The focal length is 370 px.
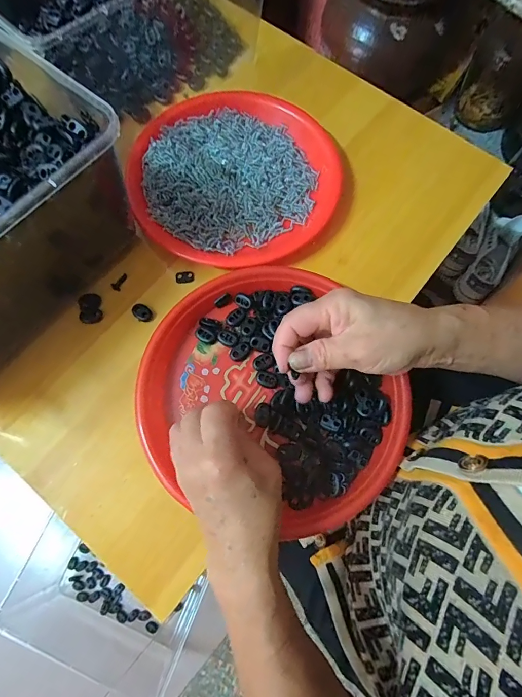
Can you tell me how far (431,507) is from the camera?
0.234 m

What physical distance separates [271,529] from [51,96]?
1.314 ft

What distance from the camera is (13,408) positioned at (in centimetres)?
33.9

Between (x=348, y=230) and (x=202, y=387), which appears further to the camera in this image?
(x=348, y=230)

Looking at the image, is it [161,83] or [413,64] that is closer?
[161,83]

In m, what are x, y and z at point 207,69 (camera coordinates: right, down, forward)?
(-0.069, -0.354, 0.476)

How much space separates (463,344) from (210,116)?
1.249 ft

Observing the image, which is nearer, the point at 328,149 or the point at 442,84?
the point at 328,149

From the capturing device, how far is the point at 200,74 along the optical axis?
0.476 m

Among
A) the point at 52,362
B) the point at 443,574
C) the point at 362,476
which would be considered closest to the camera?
the point at 443,574

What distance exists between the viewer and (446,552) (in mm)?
209

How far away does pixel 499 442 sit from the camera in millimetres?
230

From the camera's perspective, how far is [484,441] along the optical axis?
238 millimetres

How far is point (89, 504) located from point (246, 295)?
0.236 metres

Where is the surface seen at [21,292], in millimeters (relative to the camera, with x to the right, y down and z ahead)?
(-232, -54, 362)

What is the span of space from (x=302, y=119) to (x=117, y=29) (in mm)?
255

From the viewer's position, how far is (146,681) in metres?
0.662

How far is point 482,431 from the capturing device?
0.802 ft

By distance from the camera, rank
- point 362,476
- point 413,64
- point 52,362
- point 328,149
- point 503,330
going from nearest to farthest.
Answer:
point 503,330 < point 362,476 < point 52,362 < point 328,149 < point 413,64

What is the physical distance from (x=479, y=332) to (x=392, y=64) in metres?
1.060

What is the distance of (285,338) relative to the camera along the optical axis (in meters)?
0.277

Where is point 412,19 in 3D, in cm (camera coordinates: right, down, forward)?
(33.3, -72.4, 82.3)

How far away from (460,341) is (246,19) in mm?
519
